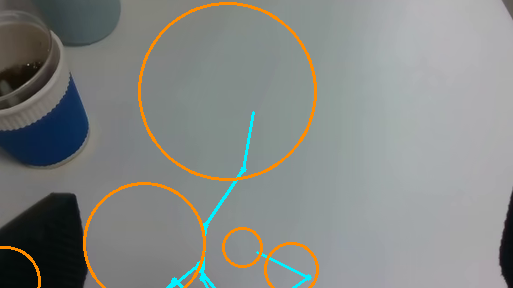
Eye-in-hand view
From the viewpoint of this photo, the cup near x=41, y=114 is 33 cm away.
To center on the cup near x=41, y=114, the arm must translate left.
